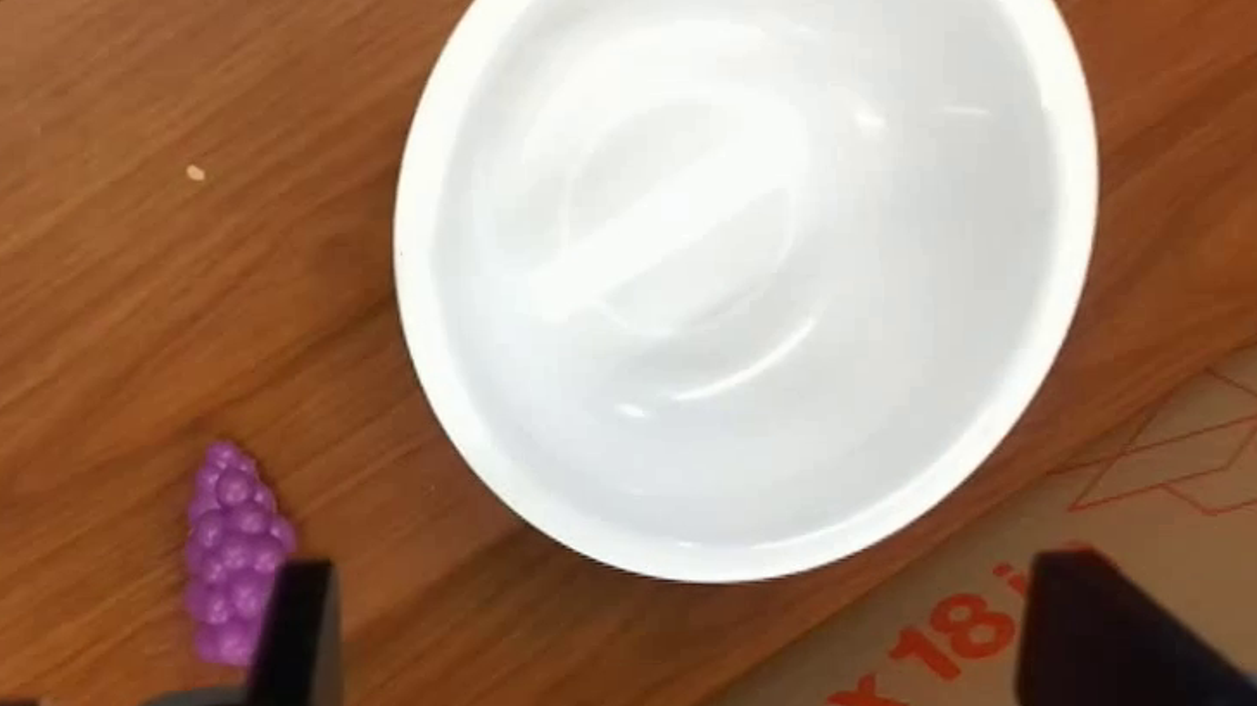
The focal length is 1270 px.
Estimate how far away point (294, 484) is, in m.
0.42
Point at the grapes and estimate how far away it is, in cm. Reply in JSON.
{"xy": [233, 553], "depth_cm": 39.7}
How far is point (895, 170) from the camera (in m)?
0.41
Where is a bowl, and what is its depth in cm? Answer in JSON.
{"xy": [743, 560], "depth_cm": 38.2}
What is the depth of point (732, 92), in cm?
40.7
